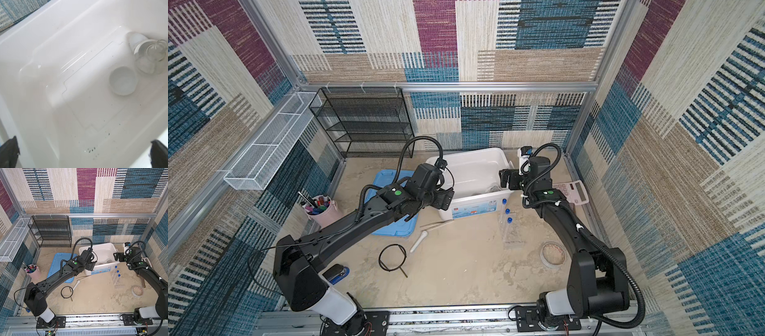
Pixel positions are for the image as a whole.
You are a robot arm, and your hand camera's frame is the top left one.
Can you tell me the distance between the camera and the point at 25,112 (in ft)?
0.657

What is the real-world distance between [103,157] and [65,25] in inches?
10.37

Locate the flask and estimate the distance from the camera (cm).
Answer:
(153, 57), 27.9 cm

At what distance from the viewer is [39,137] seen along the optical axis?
193 mm

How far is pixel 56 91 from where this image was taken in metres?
0.344

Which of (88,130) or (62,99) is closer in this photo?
(88,130)

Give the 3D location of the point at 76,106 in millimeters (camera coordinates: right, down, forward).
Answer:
(-19, 49, 330)

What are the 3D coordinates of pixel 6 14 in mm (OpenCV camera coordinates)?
(-242, -205, 410)

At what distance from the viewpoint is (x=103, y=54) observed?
0.355 meters

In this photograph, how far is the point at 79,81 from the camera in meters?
0.345

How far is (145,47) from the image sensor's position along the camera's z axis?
0.961 ft

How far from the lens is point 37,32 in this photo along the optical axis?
0.228m

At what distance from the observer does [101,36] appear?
366 millimetres

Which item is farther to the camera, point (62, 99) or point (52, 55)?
point (62, 99)

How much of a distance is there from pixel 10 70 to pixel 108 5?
0.762 ft

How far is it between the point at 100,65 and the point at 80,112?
0.120m

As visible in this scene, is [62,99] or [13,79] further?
[62,99]

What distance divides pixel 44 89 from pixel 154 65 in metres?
0.255
